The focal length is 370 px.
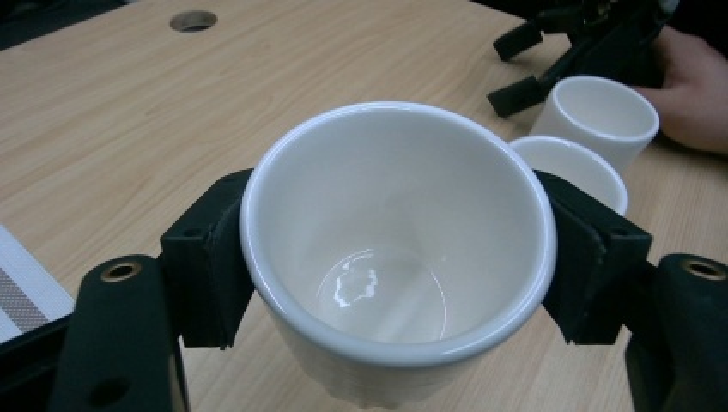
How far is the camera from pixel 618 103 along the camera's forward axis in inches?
9.29

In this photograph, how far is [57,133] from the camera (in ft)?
0.954

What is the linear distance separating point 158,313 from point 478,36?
43.4 cm

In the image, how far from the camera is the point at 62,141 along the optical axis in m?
0.286

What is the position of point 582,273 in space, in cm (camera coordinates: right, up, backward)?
(4.6, -1.4, -7.7)

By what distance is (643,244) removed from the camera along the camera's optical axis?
0.072 metres

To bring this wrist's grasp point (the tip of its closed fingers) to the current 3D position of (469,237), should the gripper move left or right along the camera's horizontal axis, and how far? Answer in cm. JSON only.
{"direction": "right", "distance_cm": 2.5}

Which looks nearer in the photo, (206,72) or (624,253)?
(624,253)

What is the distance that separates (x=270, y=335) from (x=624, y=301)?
17.0 centimetres

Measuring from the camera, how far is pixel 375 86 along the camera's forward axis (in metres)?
0.343

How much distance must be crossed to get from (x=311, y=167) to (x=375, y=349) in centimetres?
5.4

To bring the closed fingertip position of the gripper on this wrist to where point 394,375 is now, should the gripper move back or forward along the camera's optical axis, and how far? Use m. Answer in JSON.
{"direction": "back", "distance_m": 0.039}

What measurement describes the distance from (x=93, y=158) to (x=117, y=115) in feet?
0.163

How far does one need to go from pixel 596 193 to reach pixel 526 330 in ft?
0.275

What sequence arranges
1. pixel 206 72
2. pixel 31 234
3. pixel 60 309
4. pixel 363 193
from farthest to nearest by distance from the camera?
pixel 206 72, pixel 31 234, pixel 60 309, pixel 363 193

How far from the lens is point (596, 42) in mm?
269

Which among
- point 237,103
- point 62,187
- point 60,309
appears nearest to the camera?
point 60,309

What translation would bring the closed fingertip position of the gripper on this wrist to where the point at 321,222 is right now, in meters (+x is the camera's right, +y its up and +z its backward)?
(-0.018, -0.010, -0.007)

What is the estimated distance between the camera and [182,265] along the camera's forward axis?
7.2 cm

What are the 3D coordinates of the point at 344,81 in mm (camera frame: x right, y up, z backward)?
(-19, 116, -346)

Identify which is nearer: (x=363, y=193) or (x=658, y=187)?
(x=363, y=193)

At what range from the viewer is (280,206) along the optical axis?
9.6cm

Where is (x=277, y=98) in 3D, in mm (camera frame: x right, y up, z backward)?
(-76, 95, -327)

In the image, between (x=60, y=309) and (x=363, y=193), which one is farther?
(x=60, y=309)

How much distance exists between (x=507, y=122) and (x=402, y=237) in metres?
0.237

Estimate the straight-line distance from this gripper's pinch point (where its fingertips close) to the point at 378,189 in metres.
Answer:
0.009

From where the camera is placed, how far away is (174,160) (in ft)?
0.912
